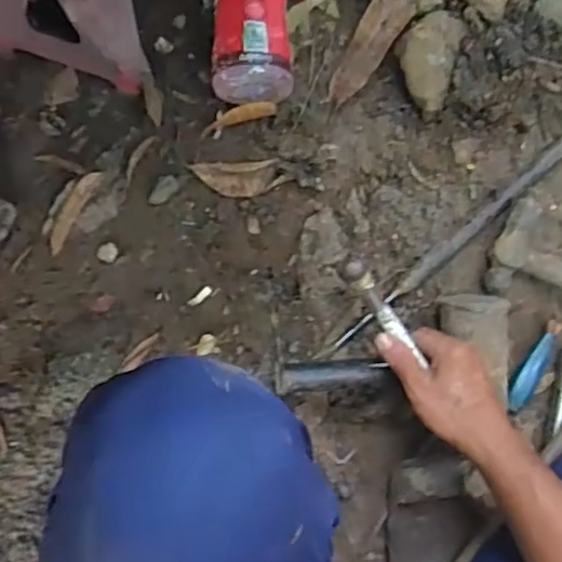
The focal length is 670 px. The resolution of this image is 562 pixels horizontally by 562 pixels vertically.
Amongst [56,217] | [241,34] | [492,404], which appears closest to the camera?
[492,404]

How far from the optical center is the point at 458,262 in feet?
2.324

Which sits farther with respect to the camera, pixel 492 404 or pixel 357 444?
pixel 357 444

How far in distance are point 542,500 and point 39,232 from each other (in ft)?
1.923

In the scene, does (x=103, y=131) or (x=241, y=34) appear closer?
(x=241, y=34)

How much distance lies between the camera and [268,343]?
0.710m

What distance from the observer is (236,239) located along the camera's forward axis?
748mm

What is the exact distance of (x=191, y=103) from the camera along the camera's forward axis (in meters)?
0.767

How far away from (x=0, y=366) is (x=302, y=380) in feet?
1.189

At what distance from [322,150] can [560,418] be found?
0.385 metres

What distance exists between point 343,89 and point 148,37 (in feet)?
0.761

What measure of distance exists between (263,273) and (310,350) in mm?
107

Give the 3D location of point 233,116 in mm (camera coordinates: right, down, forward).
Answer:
(-50, -180, 737)

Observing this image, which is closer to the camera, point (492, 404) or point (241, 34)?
point (492, 404)

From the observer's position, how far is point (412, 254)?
70.9cm

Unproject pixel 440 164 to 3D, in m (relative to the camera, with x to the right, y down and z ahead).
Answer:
(0.176, -0.128, 0.726)

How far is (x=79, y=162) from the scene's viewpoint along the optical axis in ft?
2.549

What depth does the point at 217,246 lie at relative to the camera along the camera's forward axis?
75.5 centimetres

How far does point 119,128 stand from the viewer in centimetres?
77.7

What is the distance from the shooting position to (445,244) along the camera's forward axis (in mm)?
689

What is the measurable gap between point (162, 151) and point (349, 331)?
0.965 feet

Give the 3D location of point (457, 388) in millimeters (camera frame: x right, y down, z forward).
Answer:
(148, 89, 549)

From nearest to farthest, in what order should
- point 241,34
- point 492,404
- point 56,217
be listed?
1. point 492,404
2. point 241,34
3. point 56,217
